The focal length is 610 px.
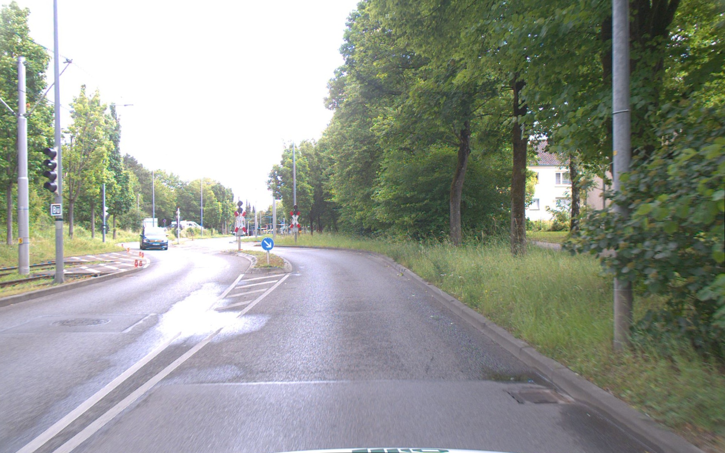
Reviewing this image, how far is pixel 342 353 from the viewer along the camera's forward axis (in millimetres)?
7112

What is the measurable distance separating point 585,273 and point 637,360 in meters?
5.15

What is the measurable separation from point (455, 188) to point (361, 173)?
1231 cm

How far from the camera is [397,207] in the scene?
26122 mm

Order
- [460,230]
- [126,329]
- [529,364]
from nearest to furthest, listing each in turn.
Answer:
[529,364]
[126,329]
[460,230]

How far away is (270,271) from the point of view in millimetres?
19096

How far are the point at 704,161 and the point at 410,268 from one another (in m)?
12.5

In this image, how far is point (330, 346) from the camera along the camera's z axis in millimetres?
7581

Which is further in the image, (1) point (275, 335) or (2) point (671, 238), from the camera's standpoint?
(1) point (275, 335)

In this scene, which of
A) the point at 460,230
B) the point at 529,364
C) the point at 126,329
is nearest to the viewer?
the point at 529,364

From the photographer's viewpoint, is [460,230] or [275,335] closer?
[275,335]

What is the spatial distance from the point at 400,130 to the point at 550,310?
700 inches

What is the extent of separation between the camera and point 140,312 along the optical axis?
35.2ft

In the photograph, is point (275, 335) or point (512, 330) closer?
point (512, 330)

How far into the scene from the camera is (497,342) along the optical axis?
25.6ft

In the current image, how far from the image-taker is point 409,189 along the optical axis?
86.7ft

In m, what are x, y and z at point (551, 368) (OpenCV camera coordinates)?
(1.85, 1.40, 6.16)

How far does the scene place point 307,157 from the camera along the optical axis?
209ft

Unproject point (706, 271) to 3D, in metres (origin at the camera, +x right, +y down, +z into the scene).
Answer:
(3.15, 0.43, 5.67)

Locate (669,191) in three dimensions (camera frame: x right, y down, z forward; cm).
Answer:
(258, -25, 522)

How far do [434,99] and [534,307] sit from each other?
385 inches

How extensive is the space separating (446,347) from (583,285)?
299 centimetres

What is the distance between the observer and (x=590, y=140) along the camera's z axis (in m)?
9.20
